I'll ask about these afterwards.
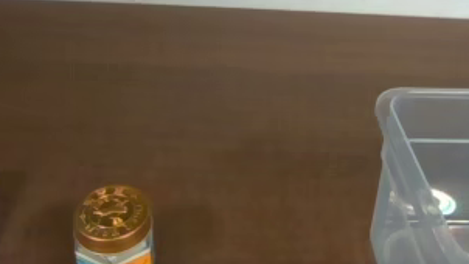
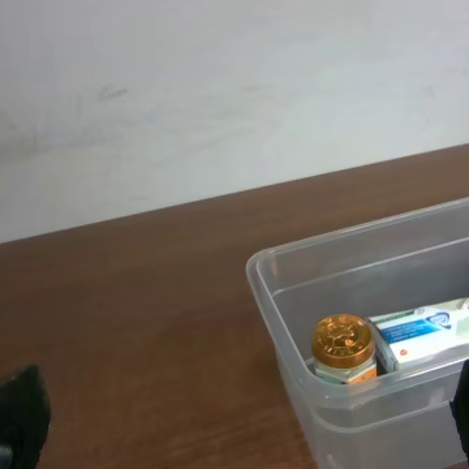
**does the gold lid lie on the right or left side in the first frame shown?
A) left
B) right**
A

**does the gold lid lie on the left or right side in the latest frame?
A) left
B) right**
B

